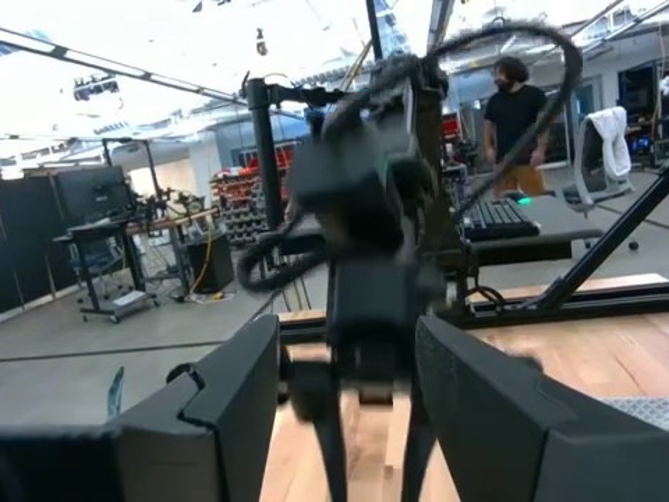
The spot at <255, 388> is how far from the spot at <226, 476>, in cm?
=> 1.7
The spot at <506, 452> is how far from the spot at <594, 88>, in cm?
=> 553.5
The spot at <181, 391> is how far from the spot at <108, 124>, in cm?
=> 551.2
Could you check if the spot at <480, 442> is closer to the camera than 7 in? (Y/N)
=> Y.
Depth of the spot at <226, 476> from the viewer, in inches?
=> 2.4
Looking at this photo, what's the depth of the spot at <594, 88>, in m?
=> 4.675
